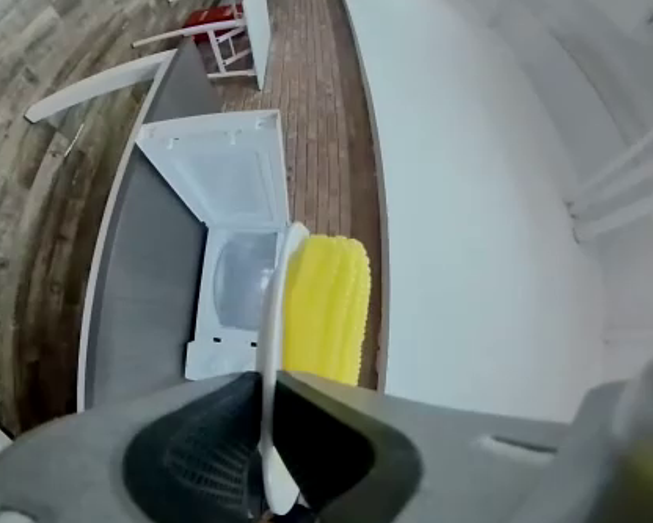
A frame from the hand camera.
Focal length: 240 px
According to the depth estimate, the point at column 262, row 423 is 9.6 centimeters from the camera.
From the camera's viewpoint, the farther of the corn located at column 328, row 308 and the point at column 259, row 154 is the point at column 259, row 154.
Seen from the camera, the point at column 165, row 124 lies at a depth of 28.5 centimeters.
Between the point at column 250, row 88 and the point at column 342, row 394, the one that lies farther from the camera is the point at column 250, row 88.
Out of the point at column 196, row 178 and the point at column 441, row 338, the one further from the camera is the point at column 441, row 338.
